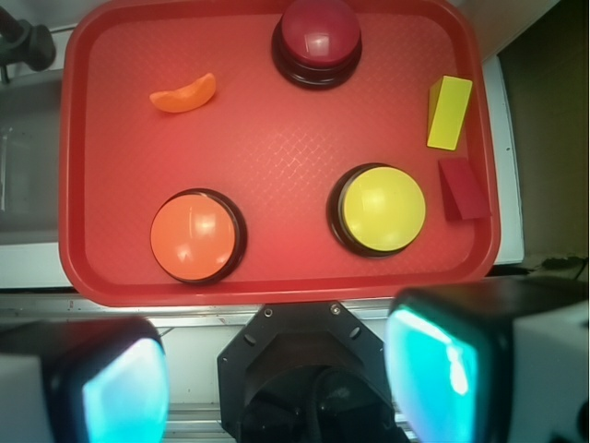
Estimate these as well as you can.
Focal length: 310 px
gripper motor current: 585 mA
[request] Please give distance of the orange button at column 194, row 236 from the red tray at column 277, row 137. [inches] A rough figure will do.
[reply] 5
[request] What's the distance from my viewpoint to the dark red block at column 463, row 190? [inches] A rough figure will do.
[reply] 11
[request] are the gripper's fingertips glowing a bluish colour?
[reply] yes, both fingertips have a bright cyan glow.
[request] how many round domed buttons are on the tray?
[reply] there are three round domed buttons.
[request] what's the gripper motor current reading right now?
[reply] the gripper motor current is 585 mA.
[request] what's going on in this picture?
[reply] a gripper is over a red tray holding some round domed buttons, a yellow block, a red block and an orange curved piece.
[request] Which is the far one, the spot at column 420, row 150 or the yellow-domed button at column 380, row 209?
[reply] spot at column 420, row 150
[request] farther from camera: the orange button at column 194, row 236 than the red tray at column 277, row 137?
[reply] No
